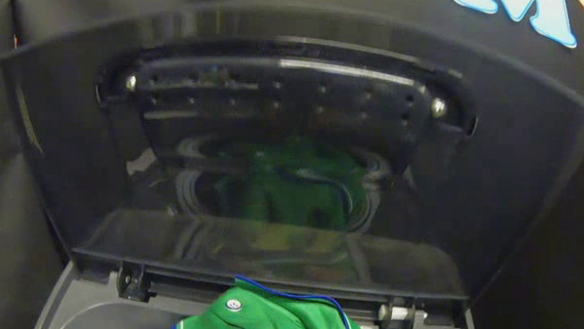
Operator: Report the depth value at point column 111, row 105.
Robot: 6.3 inches.
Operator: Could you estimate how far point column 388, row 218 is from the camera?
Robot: 7.7 inches.
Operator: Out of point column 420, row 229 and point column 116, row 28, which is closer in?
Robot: Point column 116, row 28.
